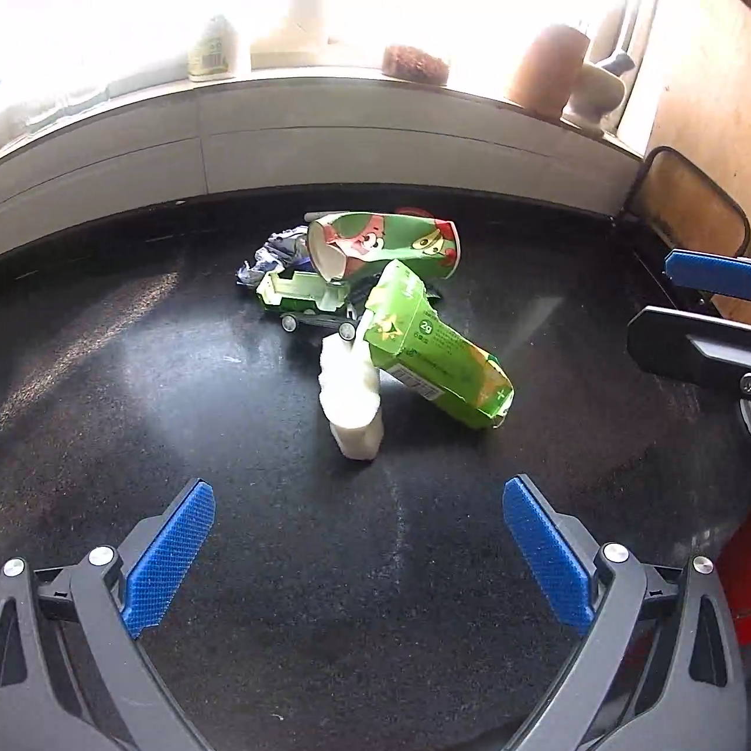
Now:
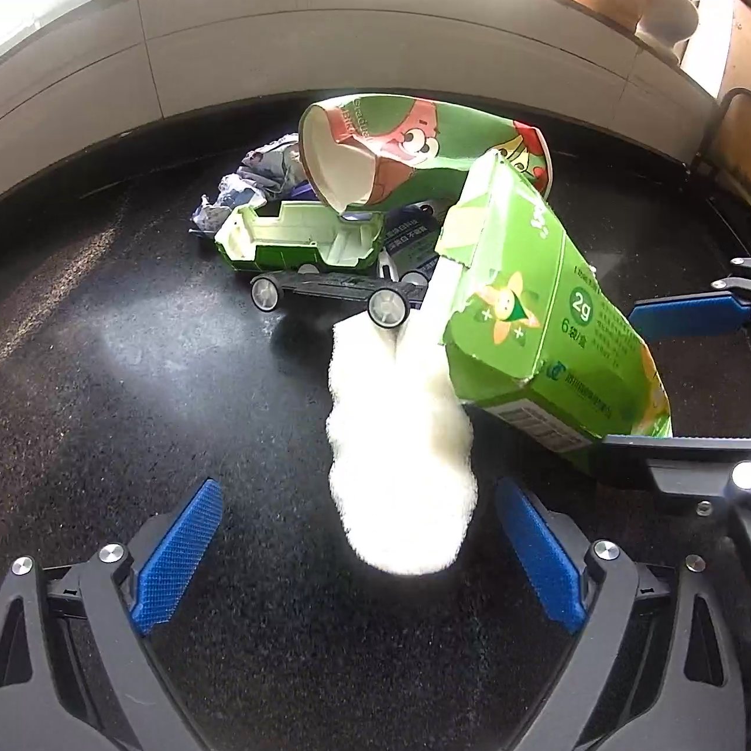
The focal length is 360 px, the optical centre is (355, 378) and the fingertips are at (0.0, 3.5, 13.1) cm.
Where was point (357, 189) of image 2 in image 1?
[337, 270]
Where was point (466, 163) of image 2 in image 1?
[398, 253]
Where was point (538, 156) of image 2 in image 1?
[451, 240]
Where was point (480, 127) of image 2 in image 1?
[411, 227]
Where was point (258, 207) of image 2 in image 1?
[279, 272]
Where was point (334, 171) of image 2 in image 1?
[325, 258]
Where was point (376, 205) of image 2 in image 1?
[346, 278]
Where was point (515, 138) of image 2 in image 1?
[434, 231]
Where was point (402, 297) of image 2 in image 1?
[354, 326]
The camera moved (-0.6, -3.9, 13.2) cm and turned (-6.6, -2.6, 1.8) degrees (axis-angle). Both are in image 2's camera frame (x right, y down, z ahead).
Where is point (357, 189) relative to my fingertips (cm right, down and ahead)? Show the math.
In image 1: (337, 270)
Lens distortion: too large to triangulate
Depth by eye ~ 13.0 cm
Right of the camera ~ 0.1 cm
Down from the camera ~ -7.6 cm
Offset = (right, down, depth) - fingertips = (0.1, -7.6, 13.0) - (0.0, 3.5, 13.1) = (0.1, -11.1, -0.1) cm
Between the fingers? no
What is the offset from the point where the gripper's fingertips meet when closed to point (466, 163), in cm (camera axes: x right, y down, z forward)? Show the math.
In image 1: (398, 253)
Lens distortion: too large to triangulate
Depth by eye ~ 13.9 cm
Right of the camera ~ 5.2 cm
Down from the camera ~ -10.0 cm
Offset = (right, down, depth) - fingertips = (5.2, -10.0, 13.9) - (0.0, 3.5, 13.1) = (5.2, -13.5, 0.8) cm
Between the fingers? no
